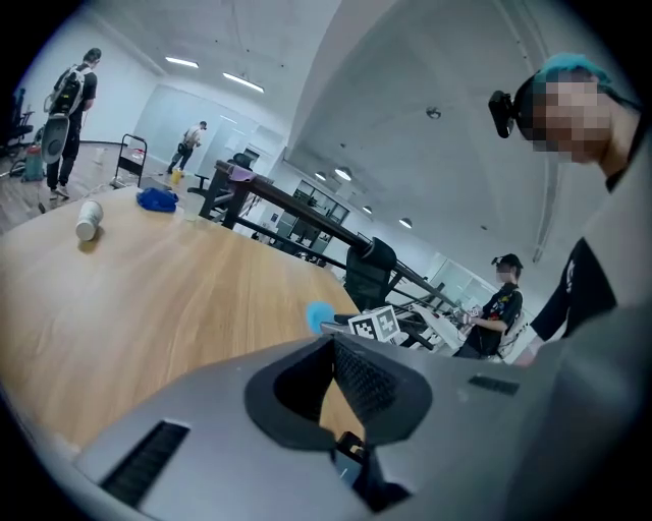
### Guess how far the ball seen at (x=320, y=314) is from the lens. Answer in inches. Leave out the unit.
18.0

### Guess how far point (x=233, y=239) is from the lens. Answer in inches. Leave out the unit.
23.2

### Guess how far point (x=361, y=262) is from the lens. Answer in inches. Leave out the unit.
35.4

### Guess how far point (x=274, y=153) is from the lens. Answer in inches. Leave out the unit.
167.4

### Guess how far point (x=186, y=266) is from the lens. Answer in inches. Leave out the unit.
12.8

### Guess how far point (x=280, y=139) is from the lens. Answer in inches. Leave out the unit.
161.5

